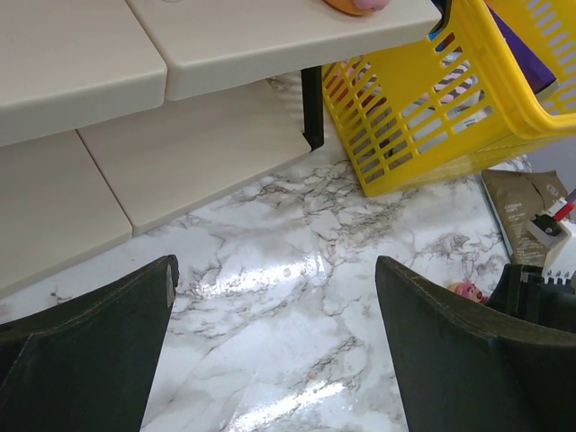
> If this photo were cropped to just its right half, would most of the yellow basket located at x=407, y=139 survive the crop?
yes
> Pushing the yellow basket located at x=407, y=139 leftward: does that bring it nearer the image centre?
yes
